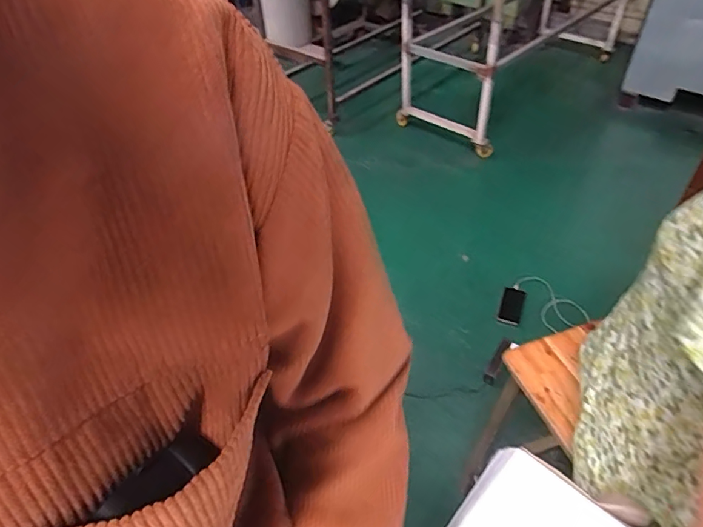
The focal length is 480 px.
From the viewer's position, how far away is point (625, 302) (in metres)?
0.611

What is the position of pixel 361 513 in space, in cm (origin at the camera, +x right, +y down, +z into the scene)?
(0.7, 16.7, 32.2)

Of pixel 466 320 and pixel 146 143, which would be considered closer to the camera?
pixel 146 143

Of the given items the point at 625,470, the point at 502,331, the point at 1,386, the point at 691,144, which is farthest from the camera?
the point at 691,144

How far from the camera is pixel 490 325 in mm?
1654

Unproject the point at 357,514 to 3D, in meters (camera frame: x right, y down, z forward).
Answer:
(0.004, 0.168, 0.321)

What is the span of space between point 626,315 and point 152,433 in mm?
597

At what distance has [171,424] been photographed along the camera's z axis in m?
0.198

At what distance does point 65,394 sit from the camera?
0.535 feet

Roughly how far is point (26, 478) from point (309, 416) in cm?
19.1

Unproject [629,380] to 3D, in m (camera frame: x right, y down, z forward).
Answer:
(0.333, 0.140, 0.575)

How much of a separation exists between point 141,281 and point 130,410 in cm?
5.2

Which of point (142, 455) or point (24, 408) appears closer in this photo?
point (24, 408)

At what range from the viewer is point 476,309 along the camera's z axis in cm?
172.4

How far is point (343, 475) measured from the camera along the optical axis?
0.324 m

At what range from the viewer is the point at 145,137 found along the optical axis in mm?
157

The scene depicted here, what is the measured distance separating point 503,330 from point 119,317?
1.590m

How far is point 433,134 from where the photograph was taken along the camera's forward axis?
261.2 centimetres

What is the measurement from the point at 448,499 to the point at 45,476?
3.943ft

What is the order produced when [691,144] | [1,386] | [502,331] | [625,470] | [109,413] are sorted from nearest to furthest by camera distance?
[1,386], [109,413], [625,470], [502,331], [691,144]

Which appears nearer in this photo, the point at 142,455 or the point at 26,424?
the point at 26,424

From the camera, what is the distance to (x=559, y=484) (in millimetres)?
518

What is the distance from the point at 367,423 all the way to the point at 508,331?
1.397 m
